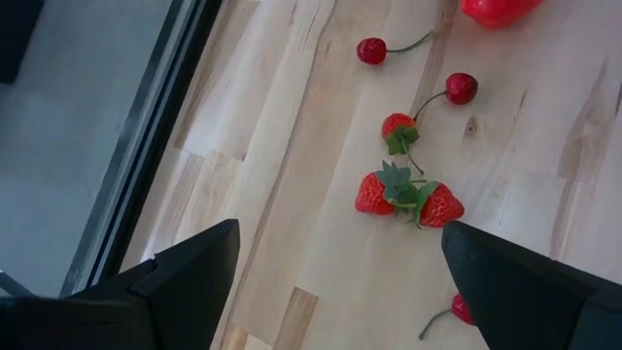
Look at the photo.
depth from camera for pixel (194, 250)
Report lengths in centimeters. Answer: 8.0 centimeters
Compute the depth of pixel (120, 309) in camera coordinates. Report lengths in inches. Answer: 2.0 inches
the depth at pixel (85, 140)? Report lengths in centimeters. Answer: 169.1 centimeters
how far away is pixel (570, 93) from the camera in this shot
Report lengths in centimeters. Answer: 22.2 centimeters
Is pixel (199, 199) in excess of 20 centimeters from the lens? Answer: yes
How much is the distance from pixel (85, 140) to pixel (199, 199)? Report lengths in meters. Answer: 1.801 meters
